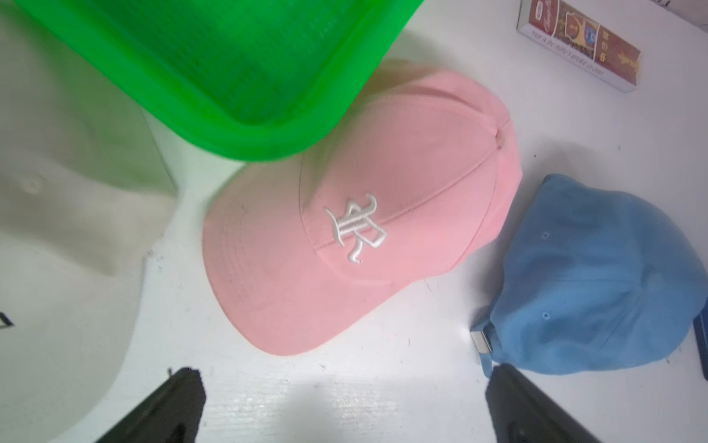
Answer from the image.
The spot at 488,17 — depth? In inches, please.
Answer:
It's about 13.2 inches away.
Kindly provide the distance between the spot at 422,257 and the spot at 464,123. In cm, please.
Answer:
Roughly 8.8 centimetres in a straight line.
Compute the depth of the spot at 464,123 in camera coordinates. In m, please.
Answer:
0.197 metres, roughly.
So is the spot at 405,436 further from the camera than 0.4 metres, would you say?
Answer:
No.
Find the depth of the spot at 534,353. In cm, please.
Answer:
28.0 centimetres from the camera.
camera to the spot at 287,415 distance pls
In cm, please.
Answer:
Close to 27.0 centimetres.
